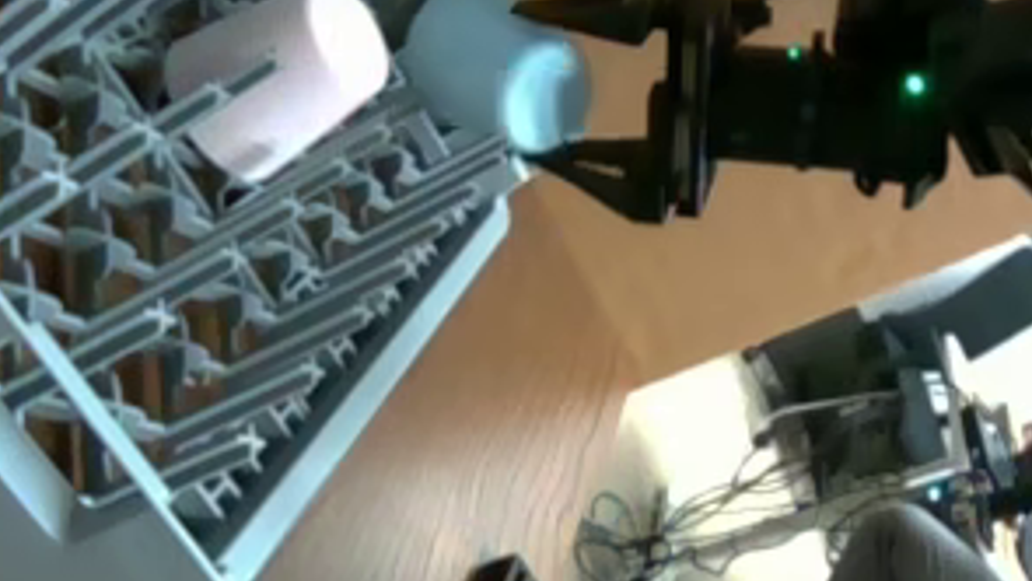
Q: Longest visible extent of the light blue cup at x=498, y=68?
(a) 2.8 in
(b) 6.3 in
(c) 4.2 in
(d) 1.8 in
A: c
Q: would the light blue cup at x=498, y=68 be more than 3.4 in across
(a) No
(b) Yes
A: a
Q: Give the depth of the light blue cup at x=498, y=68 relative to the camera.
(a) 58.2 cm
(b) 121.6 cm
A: a
